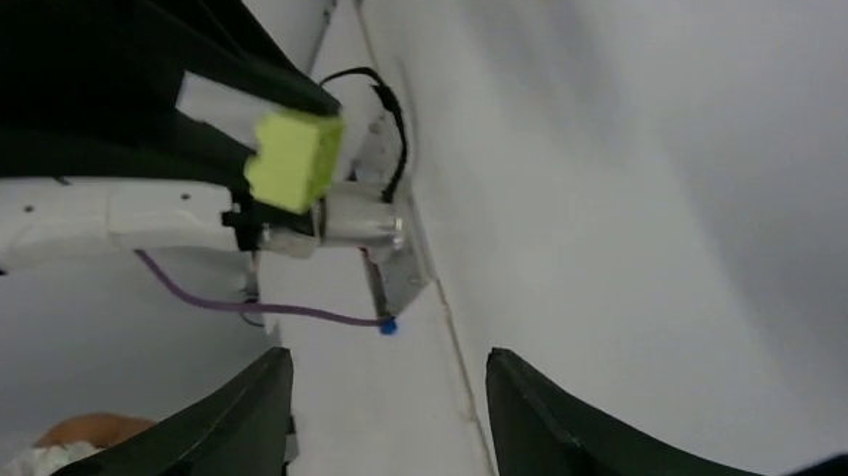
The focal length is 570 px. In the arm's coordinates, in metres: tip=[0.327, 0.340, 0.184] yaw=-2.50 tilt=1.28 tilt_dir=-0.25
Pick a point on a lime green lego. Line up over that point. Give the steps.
Lime green lego: at (291, 173)
Where the gripper would land: (815, 321)
Error right in the picture ~ -0.065 m
Error up in the picture ~ 0.057 m
Picture right, in the arm's axes = (cos(yaw), sin(yaw)) = (cos(-2.50), sin(-2.50)) = (-0.801, -0.598)
Picture up, in the arm's axes = (-sin(yaw), cos(yaw)) = (0.598, -0.801)
Move = error right * picture right + error up * picture up = -0.065 * (-0.801, -0.598) + 0.057 * (0.598, -0.801) = (0.086, -0.007) m
Target = tip + move = (0.327, 0.340) + (0.086, -0.007) = (0.413, 0.333) m
Distance to move = sqrt(0.086**2 + (-0.007)**2) = 0.086 m
Lined up already (within 0.02 m)? 0.086 >= 0.02, so no
